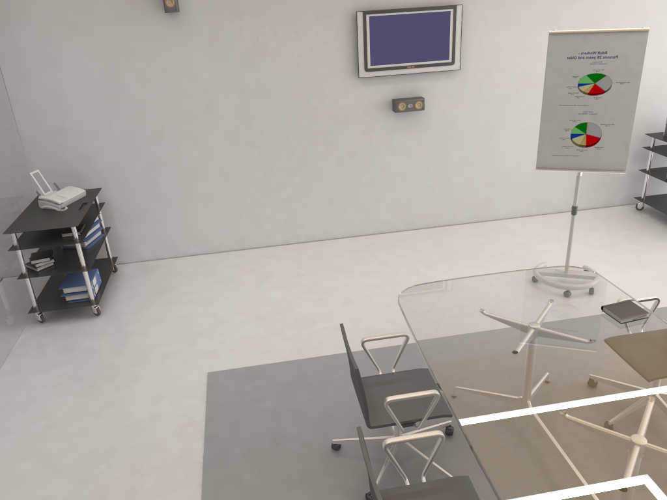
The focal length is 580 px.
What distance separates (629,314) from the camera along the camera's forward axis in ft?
10.4

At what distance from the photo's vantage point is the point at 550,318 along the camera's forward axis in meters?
3.24

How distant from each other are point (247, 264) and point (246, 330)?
1221 millimetres

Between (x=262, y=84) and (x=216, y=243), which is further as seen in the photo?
(x=216, y=243)

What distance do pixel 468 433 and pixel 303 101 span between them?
12.8 feet

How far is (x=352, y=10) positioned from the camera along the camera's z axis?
5.30 m

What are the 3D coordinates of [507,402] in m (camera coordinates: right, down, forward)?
(0.79, 0.69, 2.62)

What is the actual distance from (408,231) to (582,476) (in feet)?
13.8

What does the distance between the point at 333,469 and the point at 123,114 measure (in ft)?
12.4

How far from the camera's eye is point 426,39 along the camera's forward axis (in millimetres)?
5461

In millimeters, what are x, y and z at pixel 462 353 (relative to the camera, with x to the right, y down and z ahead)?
(663, 535, 2976)

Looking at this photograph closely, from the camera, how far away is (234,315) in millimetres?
4863

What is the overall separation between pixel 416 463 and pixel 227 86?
3.75m

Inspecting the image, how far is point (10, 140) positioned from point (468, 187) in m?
4.44

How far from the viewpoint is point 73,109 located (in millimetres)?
5248

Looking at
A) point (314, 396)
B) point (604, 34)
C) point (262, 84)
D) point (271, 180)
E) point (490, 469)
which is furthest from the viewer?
point (271, 180)

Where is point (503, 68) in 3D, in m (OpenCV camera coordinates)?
(1.70, -1.81, 5.75)

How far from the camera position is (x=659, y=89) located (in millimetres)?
6126

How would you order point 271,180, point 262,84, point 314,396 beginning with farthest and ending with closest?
point 271,180, point 262,84, point 314,396

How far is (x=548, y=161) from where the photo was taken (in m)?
4.62

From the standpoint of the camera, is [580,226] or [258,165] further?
[580,226]

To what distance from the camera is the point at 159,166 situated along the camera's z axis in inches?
220

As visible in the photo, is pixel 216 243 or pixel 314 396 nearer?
pixel 314 396
